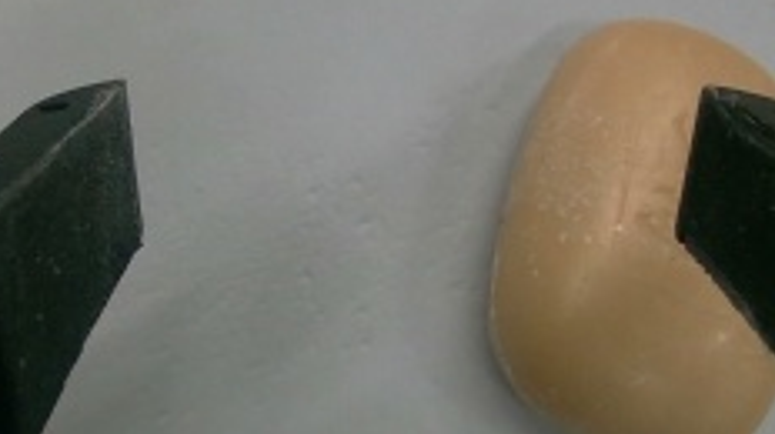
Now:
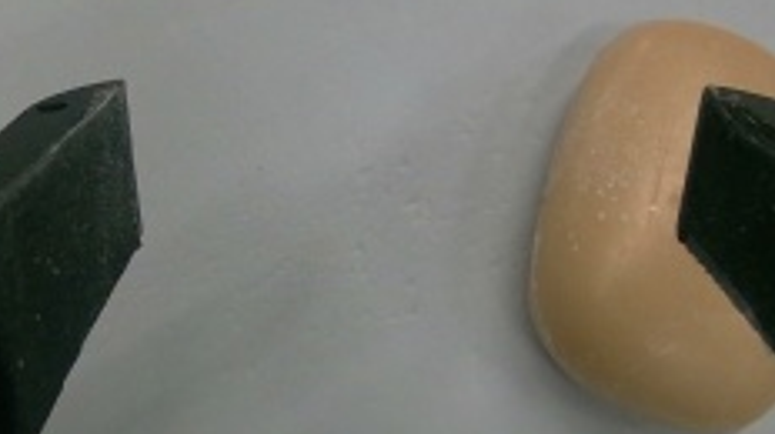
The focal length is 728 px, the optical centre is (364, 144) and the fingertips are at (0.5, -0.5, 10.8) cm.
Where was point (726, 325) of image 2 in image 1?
[700, 352]
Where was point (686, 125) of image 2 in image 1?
[664, 131]
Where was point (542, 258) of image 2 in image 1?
[502, 283]
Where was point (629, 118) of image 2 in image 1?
[593, 128]
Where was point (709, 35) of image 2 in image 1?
[679, 34]
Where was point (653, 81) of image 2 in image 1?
[619, 87]
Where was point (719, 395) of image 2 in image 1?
[692, 429]
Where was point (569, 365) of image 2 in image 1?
[532, 400]
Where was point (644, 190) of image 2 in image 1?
[609, 208]
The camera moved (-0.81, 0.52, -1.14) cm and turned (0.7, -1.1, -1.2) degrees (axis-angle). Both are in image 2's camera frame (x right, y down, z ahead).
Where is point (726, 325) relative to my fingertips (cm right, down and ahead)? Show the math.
Same point in image 1: (700, 352)
Lens distortion: small
Corrected for the turn = (700, 352) rotated by (-0.7, 1.1, 1.2) degrees = (714, 371)
Parallax in y = 371 - 325 = 46 px
Pixels from centre = 371 - 144 = 227 px
Depth = (focal length · move down - pixels from centre · move ahead) / parallax = (728 · 0.52 - 227 · (-1.14)) / 46 = (378.56 - (-258.78)) / 46 = 637.34 / 46 = 13.9 cm
Right of the camera = (x - centre x) · depth / focal length = (726 - 364) · 13.9 / 728 = 6.9 cm
Down from the camera = (y - centre y) · depth / focal length = (325 - 144) · 13.9 / 728 = 3.5 cm
From the fingertips = (right, down, depth) - fingertips = (6.9, 3.5, 13.9) - (0.5, -0.5, 10.8) = (6.4, 4.0, 3.1) cm
Between the fingers? no
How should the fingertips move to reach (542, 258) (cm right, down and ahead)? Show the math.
Same point in image 1: (502, 283)
Lens distortion: small
Corrected for the turn = (502, 283) rotated by (-0.7, 1.1, 1.2) degrees = (514, 296)
Parallax in y = 296 - 258 = 38 px
Pixels from centre = 296 - 144 = 152 px
Depth = (focal length · move down - pixels from centre · move ahead) / parallax = (728 · 0.52 - 152 · (-1.14)) / 38 = (378.56 - (-173.28)) / 38 = 551.84 / 38 = 14.5 cm
Right of the camera = (x - centre x) · depth / focal length = (542 - 364) · 14.5 / 728 = 3.5 cm
Down from the camera = (y - centre y) · depth / focal length = (258 - 144) · 14.5 / 728 = 2.3 cm
From the fingertips = (right, down, depth) - fingertips = (3.5, 2.3, 14.5) - (0.5, -0.5, 10.8) = (3.0, 2.8, 3.7) cm
Between the fingers? no
